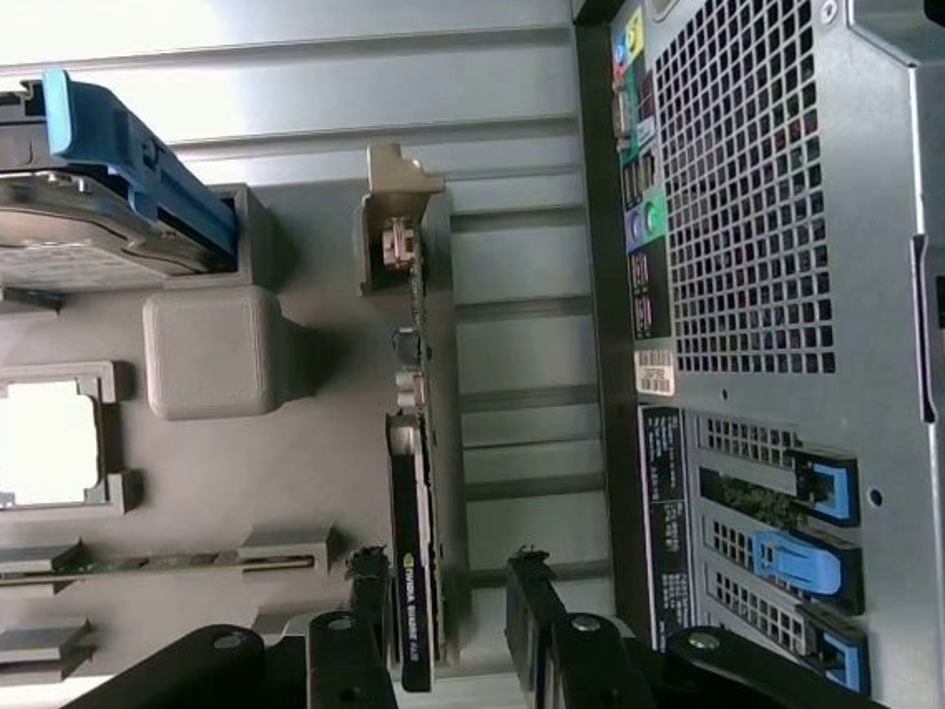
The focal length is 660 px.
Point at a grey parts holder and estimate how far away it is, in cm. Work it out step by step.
Pixel: (42, 412)
Endpoints: (49, 366), (58, 519)
Apparent size = sqrt((58 - 49)**2 + (519 - 366)**2) = 153 px
True size ~ 6.4 cm
Distance = focal length * true size / apparent size = 660 * 6.4 / 153 = 27.6 cm
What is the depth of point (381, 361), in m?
0.284
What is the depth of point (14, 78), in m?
0.288
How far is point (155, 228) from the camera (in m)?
0.181
